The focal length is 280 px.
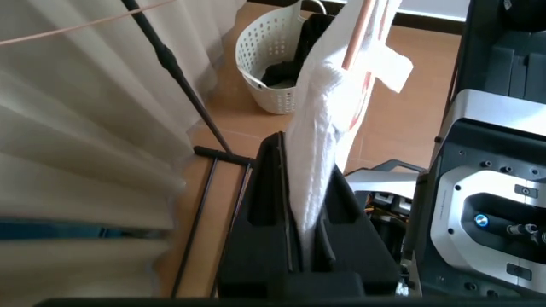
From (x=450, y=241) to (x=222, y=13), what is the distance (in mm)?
1364

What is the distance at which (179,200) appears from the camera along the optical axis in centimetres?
132.4

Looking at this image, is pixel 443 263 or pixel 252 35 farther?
pixel 252 35

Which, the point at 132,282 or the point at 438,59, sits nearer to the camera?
the point at 132,282

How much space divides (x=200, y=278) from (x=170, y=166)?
1.687 feet

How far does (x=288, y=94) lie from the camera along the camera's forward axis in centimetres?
118.6

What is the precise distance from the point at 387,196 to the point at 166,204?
0.954 meters

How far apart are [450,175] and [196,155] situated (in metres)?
1.174

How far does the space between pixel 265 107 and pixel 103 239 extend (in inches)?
34.93

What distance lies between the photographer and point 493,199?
372mm

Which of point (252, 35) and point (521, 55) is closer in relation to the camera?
point (521, 55)

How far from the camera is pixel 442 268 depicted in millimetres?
367

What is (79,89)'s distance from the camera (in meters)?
0.616

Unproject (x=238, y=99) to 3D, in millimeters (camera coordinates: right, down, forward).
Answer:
(-168, -292, 1478)

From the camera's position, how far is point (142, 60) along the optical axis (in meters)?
0.841

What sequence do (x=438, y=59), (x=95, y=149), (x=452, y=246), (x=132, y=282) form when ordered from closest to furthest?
(x=452, y=246)
(x=95, y=149)
(x=132, y=282)
(x=438, y=59)

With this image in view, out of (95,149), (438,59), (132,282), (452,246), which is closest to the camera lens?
(452,246)

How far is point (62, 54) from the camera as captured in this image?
562 mm

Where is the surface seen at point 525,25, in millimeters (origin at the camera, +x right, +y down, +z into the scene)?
(388, -195, 414)

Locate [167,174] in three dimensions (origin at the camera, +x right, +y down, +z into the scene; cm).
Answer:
(-42.8, 8.6, 115.4)

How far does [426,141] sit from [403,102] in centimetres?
22.7

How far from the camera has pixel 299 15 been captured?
1218mm

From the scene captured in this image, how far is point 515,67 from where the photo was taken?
412 mm
